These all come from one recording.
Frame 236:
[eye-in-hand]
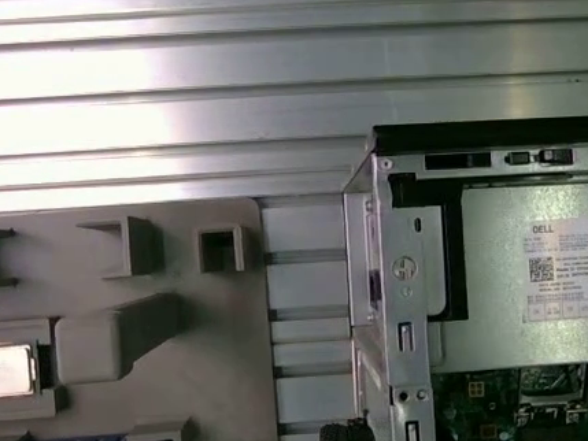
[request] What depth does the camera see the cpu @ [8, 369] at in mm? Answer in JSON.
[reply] {"answer_mm": 363}
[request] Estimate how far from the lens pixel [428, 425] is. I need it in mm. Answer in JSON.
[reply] {"answer_mm": 206}
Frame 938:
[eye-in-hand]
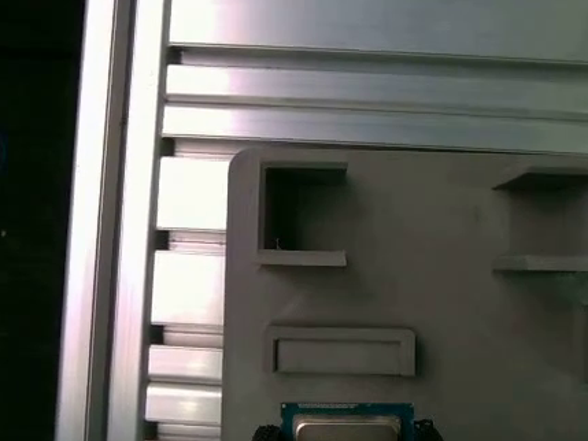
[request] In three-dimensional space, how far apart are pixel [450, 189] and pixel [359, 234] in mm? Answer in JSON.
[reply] {"answer_mm": 41}
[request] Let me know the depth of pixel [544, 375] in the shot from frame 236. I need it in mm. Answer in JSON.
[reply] {"answer_mm": 354}
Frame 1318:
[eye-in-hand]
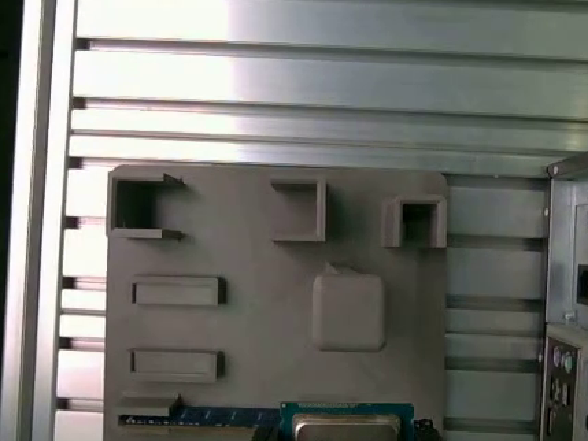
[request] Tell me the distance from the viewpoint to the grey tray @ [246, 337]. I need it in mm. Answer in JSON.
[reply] {"answer_mm": 346}
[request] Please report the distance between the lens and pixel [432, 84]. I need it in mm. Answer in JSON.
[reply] {"answer_mm": 354}
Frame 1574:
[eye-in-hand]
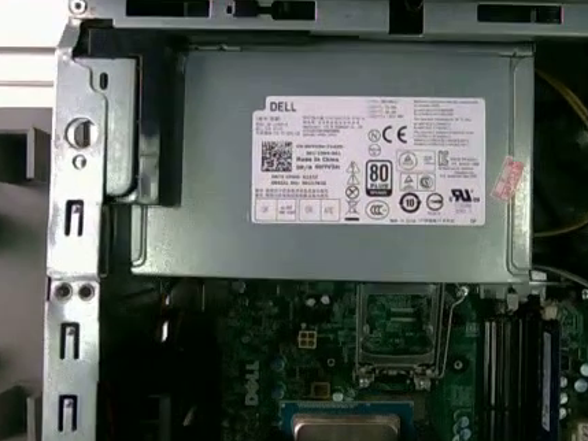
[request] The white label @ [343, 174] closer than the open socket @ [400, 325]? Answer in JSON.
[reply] {"answer": true}
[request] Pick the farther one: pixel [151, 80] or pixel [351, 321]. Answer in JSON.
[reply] {"answer": "pixel [351, 321]"}
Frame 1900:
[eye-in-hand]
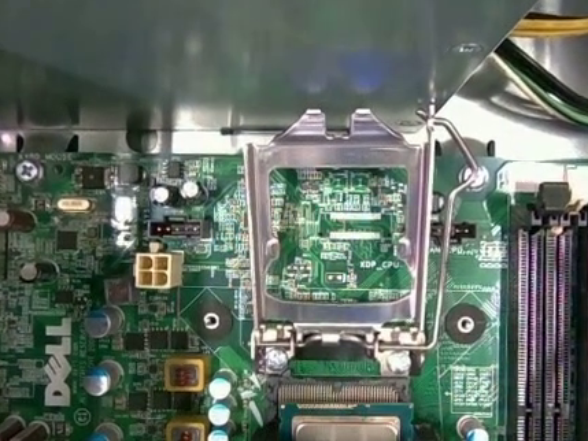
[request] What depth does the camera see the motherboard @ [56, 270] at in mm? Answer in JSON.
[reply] {"answer_mm": 166}
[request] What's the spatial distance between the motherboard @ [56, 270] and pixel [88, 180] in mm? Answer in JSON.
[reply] {"answer_mm": 29}
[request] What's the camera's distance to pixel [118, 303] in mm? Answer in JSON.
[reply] {"answer_mm": 163}
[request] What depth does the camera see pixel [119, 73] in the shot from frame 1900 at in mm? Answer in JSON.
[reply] {"answer_mm": 116}
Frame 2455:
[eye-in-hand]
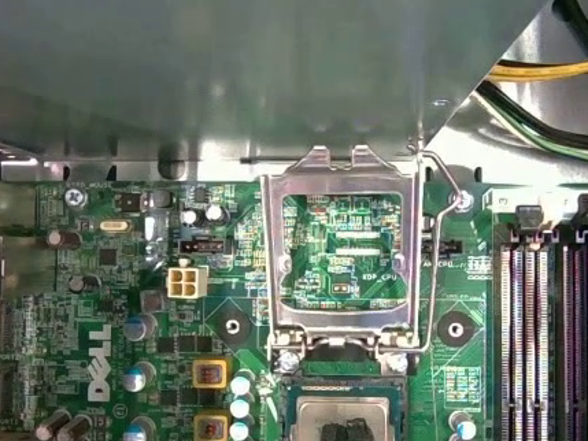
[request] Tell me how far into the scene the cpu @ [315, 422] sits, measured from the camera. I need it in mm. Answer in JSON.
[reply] {"answer_mm": 175}
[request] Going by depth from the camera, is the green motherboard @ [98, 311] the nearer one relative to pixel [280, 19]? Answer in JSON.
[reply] {"answer": false}
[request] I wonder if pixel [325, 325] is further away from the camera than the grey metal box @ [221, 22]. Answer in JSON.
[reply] {"answer": true}
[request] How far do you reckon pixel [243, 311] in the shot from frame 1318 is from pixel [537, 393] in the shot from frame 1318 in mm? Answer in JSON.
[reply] {"answer_mm": 198}
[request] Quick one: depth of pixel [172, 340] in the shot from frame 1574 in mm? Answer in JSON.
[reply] {"answer_mm": 281}
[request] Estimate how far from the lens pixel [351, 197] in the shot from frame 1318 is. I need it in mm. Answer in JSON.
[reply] {"answer_mm": 348}
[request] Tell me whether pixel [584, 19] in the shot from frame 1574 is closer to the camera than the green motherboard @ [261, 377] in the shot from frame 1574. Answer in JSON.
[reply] {"answer": true}
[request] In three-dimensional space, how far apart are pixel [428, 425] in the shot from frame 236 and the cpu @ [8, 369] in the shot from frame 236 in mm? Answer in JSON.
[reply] {"answer_mm": 289}
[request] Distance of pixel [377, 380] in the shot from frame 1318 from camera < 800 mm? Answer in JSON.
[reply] {"answer": true}
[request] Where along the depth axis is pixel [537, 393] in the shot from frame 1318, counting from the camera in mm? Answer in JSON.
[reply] {"answer_mm": 340}
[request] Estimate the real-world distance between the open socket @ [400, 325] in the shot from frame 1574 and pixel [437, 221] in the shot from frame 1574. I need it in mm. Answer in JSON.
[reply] {"answer_mm": 152}
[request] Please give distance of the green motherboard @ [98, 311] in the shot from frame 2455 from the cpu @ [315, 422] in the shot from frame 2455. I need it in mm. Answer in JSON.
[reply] {"answer_mm": 85}
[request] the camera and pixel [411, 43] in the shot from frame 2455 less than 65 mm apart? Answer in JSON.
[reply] {"answer": false}
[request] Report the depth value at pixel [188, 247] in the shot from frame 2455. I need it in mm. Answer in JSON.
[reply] {"answer_mm": 184}
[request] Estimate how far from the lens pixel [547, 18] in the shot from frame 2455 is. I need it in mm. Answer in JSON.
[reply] {"answer_mm": 194}
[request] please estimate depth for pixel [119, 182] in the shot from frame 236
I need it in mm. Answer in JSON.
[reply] {"answer_mm": 390}
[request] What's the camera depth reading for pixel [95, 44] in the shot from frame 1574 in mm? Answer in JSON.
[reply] {"answer_mm": 174}
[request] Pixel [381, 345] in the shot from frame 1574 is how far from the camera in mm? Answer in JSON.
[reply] {"answer_mm": 316}
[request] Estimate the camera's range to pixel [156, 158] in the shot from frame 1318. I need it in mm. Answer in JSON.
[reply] {"answer_mm": 362}
